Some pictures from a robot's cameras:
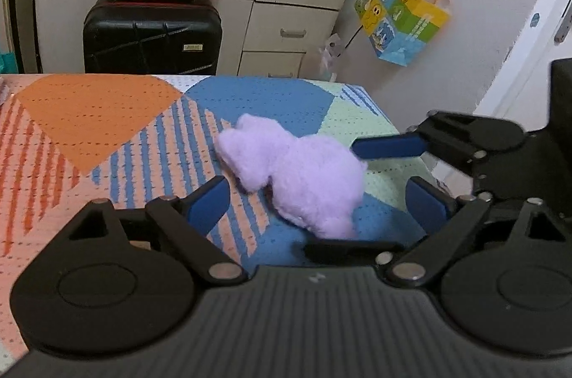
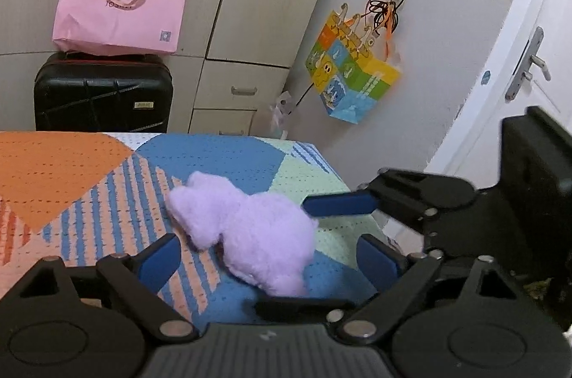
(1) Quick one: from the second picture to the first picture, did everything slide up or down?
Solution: Up
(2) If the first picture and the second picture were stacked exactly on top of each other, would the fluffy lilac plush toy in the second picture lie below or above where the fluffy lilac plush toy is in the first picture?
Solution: Below
